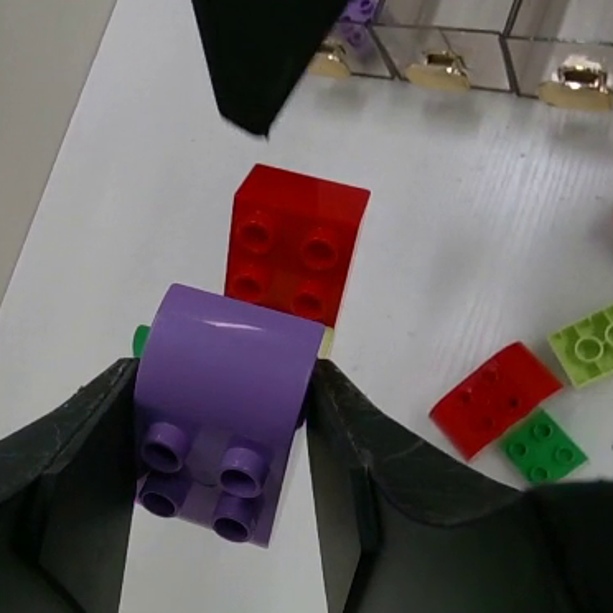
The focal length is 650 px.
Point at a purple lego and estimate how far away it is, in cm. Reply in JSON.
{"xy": [226, 366], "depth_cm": 11.9}
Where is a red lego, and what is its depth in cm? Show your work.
Location: (503, 391)
Edge pixels: (447, 435), (540, 361)
Span in the image = √((540 - 447)² + (435 - 361)²) = 119 px
Physical span ≈ 6.0 cm
Depth = focal length · physical span / span in the image = 650 · 6.0 / 119 = 32.8 cm
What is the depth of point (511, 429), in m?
0.345
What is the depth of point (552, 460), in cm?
33.8
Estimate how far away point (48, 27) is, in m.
0.537
